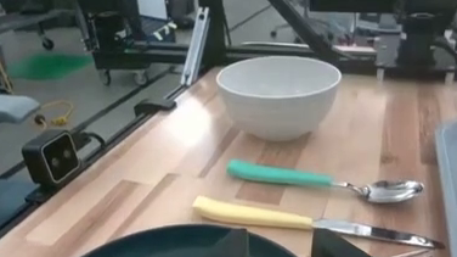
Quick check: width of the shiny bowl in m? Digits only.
0.128

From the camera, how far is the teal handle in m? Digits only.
0.418

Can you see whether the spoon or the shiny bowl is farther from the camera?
shiny bowl

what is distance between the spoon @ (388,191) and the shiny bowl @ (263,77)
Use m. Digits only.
0.253

